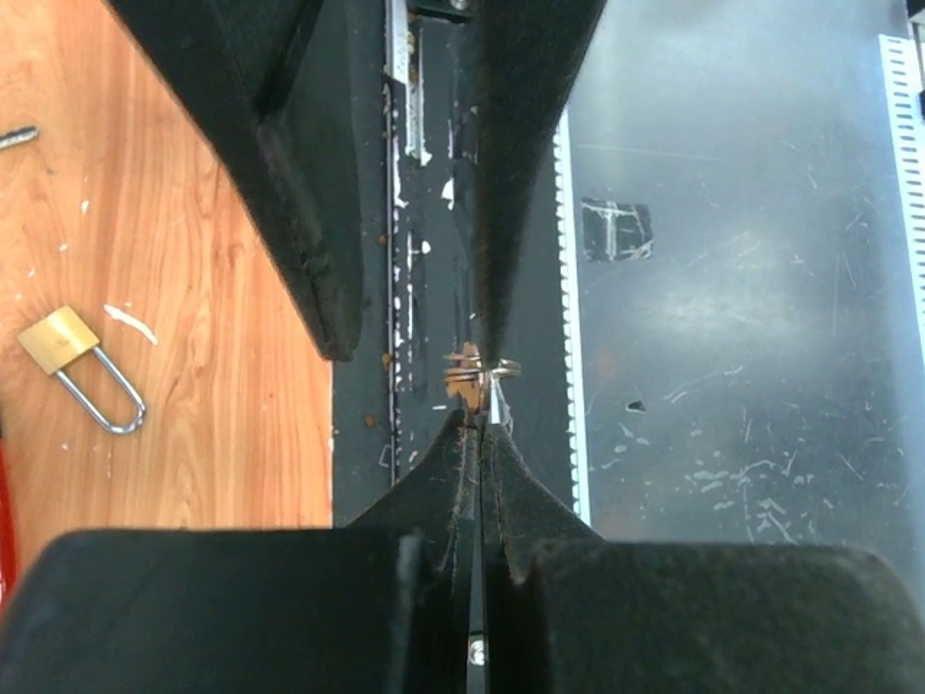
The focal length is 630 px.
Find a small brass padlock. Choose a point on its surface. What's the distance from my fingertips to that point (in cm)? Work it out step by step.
Where the fingertips would meet: pixel (477, 431), depth ≈ 14.9 cm
Small brass padlock: pixel (58, 339), depth ≈ 32.3 cm
Ahead = object depth - fingertip depth = 32.3 - 14.9 = 17.4 cm
Right of the fingertips ≈ -22.0 cm
Down from the fingertips ≈ -2.6 cm
Total distance = sqrt(ahead^2 + right^2 + down^2) = sqrt(17.4^2 + (-22.0)^2 + (-2.6)^2) = 28.2 cm
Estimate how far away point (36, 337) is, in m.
0.320
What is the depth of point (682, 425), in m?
0.449
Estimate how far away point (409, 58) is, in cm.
42.8
